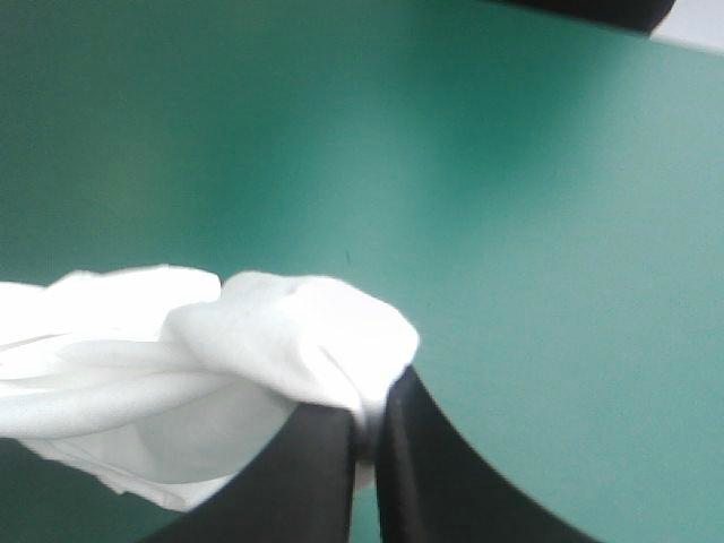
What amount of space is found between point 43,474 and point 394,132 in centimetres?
38.5

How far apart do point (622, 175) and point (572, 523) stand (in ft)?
1.00

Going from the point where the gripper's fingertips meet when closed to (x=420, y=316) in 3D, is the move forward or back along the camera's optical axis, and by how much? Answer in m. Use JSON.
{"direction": "forward", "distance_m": 0.311}

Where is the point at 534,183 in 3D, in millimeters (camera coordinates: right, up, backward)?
(157, 56, -508)

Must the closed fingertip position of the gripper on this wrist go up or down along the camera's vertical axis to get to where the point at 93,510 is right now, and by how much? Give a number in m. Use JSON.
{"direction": "down", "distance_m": 0.135}

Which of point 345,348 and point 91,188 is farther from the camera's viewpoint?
point 91,188

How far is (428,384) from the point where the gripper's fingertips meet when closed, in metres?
0.30

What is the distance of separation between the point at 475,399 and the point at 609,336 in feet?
0.39

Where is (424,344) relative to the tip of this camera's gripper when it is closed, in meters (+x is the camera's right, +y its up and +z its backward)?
(0.047, -0.043, -0.299)

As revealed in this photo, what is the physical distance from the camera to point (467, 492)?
0.230 ft

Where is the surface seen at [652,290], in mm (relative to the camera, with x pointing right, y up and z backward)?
(236, -36, -457)

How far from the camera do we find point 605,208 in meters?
0.50

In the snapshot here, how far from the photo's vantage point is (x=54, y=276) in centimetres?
43.6

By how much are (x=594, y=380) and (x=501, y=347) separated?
0.228 feet

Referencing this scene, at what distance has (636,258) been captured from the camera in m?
0.47

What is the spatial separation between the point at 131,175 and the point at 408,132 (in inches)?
9.93

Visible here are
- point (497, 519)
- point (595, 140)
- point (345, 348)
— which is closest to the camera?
point (497, 519)

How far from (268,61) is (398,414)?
53.1 centimetres

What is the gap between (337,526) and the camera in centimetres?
6.2

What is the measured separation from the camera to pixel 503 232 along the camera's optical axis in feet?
1.57

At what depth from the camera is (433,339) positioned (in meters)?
0.42

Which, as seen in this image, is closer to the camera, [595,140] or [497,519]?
[497,519]

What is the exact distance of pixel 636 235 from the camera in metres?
0.48

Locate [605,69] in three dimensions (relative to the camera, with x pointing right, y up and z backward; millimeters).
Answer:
(254, 183, -586)

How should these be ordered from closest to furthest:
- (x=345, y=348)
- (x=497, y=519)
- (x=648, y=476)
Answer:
(x=497, y=519), (x=345, y=348), (x=648, y=476)

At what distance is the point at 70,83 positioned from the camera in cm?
53.7

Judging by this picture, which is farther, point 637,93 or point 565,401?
point 637,93
